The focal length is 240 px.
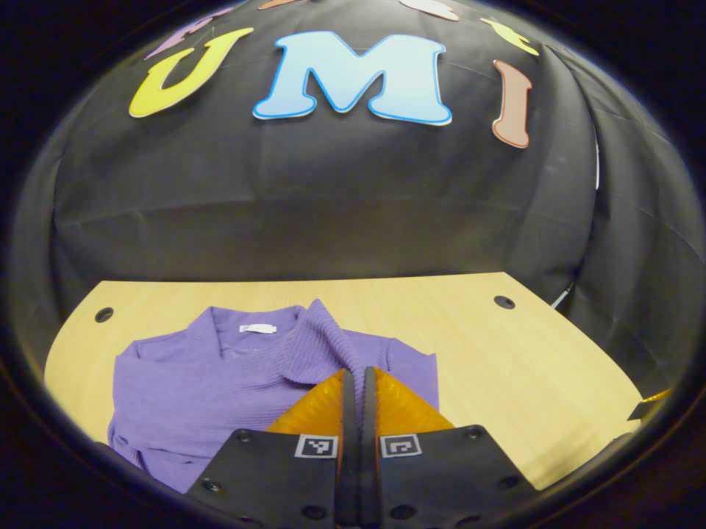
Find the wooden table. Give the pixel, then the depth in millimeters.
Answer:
(513, 353), 286 millimeters

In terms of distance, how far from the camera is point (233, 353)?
27.7 cm

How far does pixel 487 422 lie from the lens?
0.180 meters

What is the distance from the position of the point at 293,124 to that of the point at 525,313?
611 millimetres

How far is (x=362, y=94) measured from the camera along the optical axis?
317 millimetres

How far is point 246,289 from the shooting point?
0.447 meters

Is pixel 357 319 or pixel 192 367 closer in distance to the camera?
pixel 192 367

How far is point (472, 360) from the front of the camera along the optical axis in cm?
28.4

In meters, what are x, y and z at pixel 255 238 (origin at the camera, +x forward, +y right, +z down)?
(0.433, -0.192, -0.059)

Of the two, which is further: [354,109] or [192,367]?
[354,109]

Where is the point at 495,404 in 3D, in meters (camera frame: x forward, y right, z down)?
(0.204, 0.178, 0.198)

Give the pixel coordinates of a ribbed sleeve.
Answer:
(319, 339)

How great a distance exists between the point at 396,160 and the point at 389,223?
5.67 inches

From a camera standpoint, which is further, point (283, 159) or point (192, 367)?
point (283, 159)

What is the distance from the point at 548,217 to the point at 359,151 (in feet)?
1.678

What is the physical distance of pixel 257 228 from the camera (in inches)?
16.69

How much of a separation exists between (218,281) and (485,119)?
27.54 inches

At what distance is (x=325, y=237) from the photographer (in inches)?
17.95

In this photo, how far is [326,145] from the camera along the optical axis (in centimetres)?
36.8

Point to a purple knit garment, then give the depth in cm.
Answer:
[198, 382], 21.1 cm
